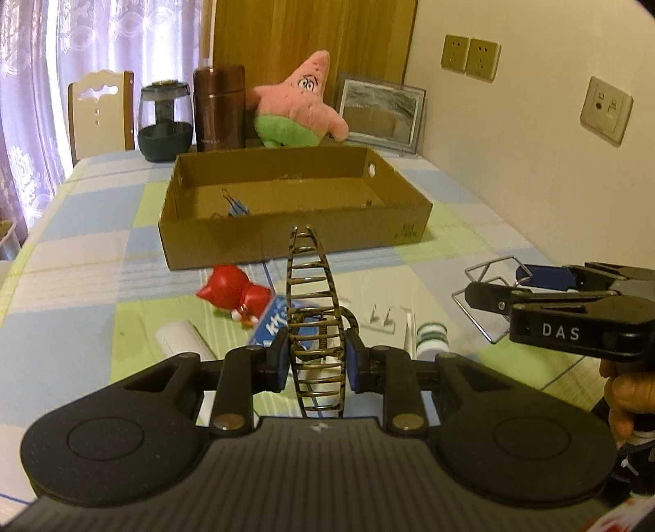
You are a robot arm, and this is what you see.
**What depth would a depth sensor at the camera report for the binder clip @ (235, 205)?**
About 40.9 cm from the camera.

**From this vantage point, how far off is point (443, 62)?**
It's about 57.0 cm away.

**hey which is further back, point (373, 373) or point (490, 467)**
That would be point (373, 373).

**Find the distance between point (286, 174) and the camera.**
Point (286, 174) sits about 51.7 cm away.

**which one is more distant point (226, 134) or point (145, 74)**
Point (145, 74) is more distant.

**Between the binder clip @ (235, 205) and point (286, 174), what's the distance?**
Roughly 14.3 cm.

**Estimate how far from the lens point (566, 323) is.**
Approximately 10.4 cm.

